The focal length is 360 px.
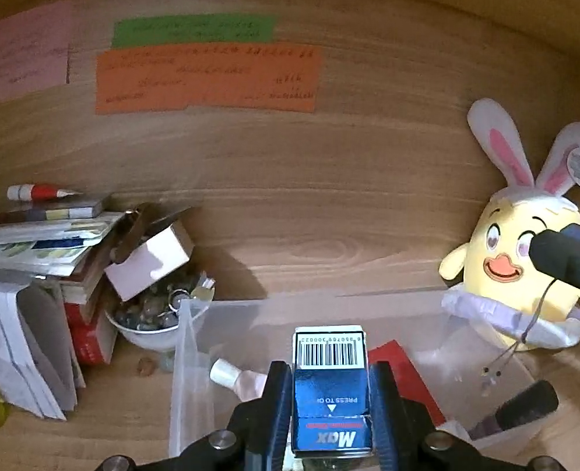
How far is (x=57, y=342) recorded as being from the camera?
23.6 centimetres

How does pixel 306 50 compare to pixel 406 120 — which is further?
pixel 406 120

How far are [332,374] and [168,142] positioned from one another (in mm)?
276

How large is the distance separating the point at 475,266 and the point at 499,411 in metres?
0.182

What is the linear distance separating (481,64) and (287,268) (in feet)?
1.050

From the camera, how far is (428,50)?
12.30 inches

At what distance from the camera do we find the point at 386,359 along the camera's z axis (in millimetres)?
286

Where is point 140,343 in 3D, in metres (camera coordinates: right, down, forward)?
(-0.137, 0.092, 0.291)

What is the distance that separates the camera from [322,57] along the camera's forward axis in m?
0.306

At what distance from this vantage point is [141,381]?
289 millimetres

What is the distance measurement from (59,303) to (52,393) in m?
0.073

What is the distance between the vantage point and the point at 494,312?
11.60 inches

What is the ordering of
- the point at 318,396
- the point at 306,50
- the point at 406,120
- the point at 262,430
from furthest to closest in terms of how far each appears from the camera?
the point at 406,120, the point at 306,50, the point at 318,396, the point at 262,430

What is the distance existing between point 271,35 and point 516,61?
27.6 centimetres

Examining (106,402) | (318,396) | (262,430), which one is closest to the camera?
(262,430)

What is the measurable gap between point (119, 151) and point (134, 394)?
224 millimetres

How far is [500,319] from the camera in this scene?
11.35 inches

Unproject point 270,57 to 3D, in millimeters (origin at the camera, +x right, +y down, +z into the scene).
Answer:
(-22, -164, 300)

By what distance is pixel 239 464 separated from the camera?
6.8cm

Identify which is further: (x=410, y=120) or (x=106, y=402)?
(x=410, y=120)

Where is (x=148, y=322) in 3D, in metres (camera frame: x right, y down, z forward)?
(-0.122, 0.071, 0.283)

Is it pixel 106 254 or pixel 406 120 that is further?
pixel 406 120

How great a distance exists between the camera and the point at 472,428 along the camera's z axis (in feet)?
0.760
